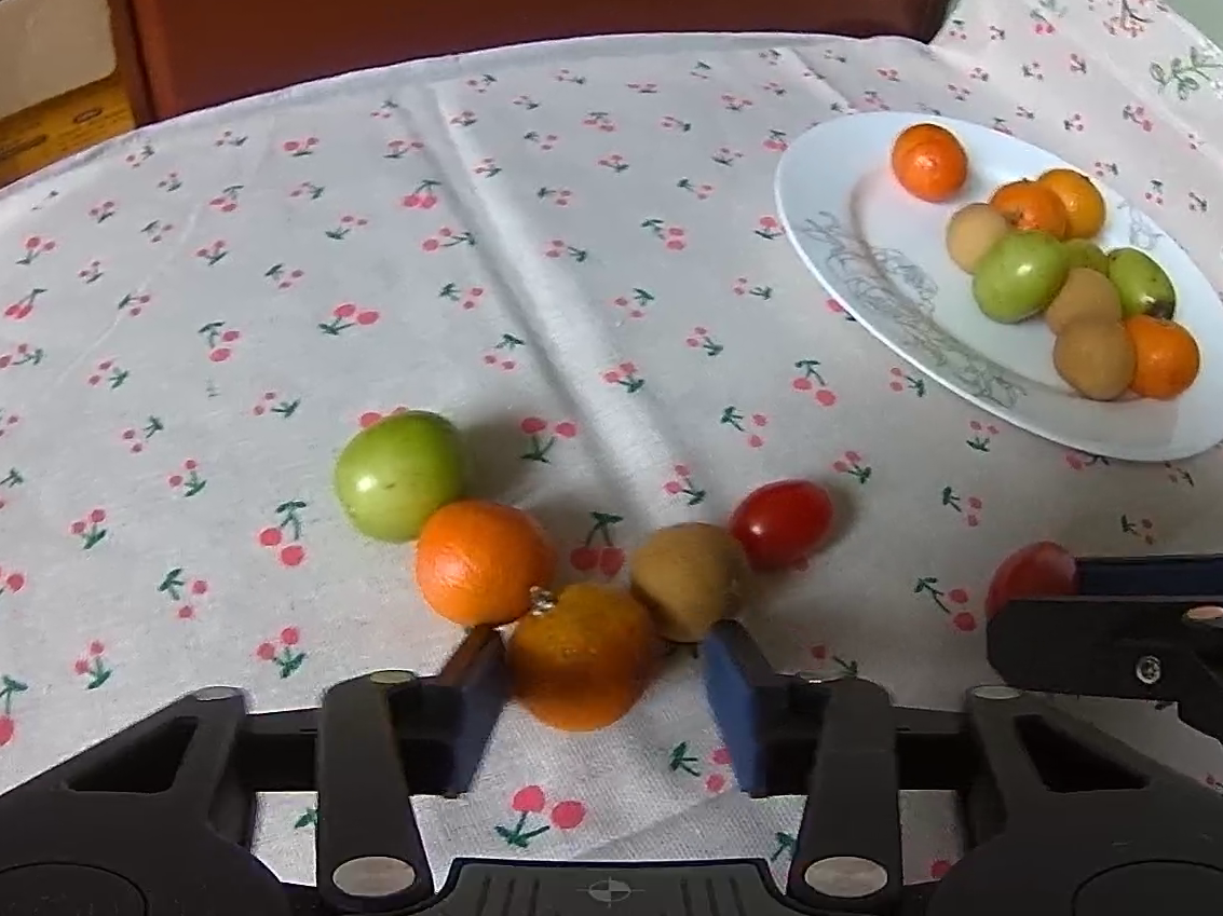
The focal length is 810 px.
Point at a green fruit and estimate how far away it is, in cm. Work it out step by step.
Location: (404, 464)
Edge pixels: (348, 518), (453, 426)
Size in the image = sqrt((453 - 348)^2 + (518 - 426)^2) = 140 px
Physical size: about 3.2 cm
Depth = focal length * physical size / size in the image = 810 * 3.2 / 140 = 18.5 cm
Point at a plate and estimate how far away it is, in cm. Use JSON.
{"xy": [871, 240], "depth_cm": 27.7}
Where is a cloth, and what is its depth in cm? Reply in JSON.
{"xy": [98, 400], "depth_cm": 20.3}
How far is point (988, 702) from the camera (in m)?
0.091
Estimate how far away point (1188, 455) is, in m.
0.229
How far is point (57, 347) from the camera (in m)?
0.214
